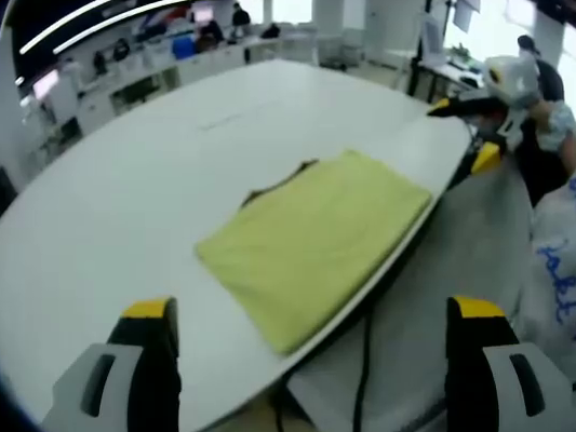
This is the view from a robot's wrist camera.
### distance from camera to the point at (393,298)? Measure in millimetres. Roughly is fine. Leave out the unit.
263

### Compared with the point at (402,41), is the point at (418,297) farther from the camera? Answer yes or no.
no

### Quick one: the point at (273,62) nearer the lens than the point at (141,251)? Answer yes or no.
no

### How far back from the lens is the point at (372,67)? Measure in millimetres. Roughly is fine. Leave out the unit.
3606

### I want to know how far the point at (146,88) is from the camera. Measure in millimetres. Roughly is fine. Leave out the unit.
2342

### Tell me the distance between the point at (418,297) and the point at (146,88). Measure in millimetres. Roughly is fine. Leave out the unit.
3509

